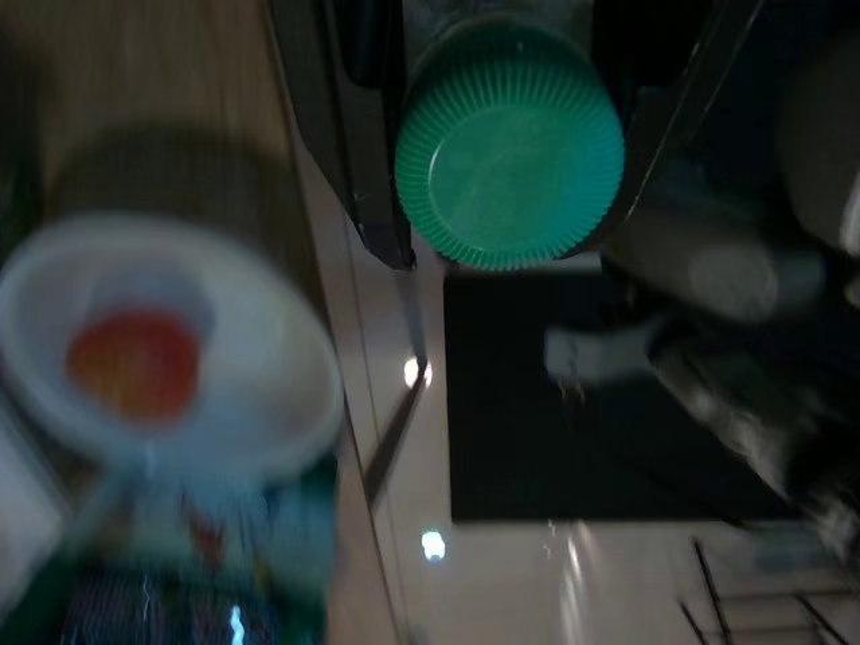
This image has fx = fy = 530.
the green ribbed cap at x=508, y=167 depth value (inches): 2.6
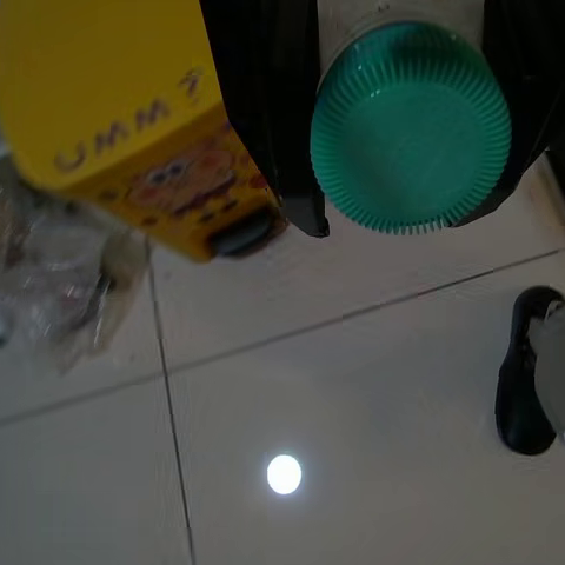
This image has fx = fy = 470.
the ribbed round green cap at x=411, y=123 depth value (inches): 2.6
